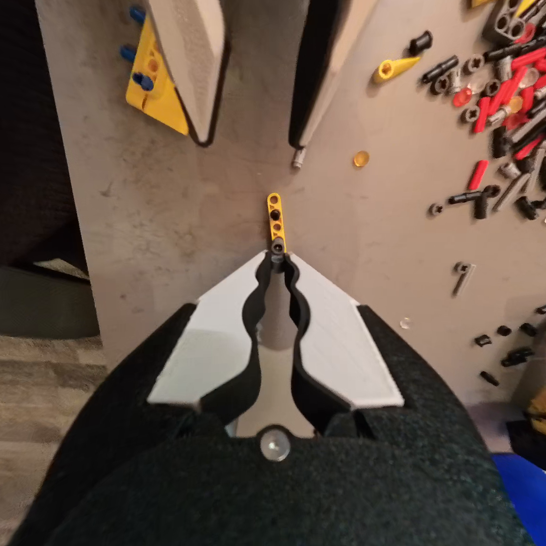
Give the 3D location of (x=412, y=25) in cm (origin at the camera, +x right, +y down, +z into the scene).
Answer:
(6.9, -12.1, 12.8)

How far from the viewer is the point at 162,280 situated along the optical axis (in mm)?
178

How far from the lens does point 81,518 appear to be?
0.140 ft

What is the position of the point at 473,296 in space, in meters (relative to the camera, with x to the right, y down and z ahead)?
(0.142, 0.017, 0.179)

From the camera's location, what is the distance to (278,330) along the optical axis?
0.191 meters

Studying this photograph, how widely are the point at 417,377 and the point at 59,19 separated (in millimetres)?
214

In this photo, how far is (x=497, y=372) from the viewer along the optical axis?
0.202m

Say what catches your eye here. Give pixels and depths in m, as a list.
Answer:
- thin yellow beam (275, 219): 0.157 m

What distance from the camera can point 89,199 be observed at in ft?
0.524

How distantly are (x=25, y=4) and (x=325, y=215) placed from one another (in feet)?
0.584

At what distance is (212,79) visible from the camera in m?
0.068

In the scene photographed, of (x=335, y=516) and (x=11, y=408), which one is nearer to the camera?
(x=335, y=516)

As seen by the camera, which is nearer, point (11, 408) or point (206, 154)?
point (206, 154)

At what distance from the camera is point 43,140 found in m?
0.154

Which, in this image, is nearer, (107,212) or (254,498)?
(254,498)

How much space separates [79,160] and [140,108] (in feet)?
0.160

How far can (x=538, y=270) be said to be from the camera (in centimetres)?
17.2

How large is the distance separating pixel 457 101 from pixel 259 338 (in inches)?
7.31
